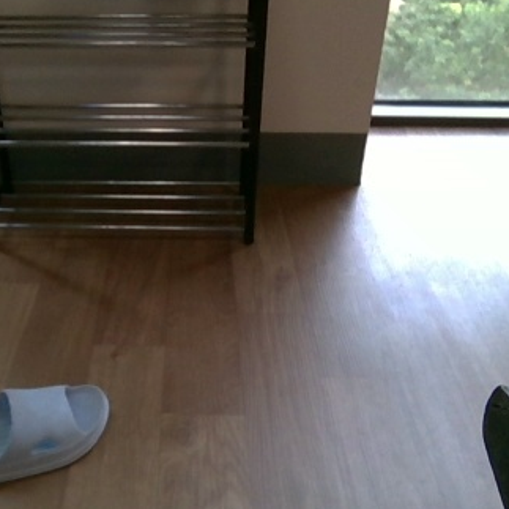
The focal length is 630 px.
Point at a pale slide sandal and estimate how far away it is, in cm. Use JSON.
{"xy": [35, 430], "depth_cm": 70.3}
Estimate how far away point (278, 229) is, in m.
1.144
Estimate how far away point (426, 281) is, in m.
1.001
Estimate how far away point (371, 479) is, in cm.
69.0
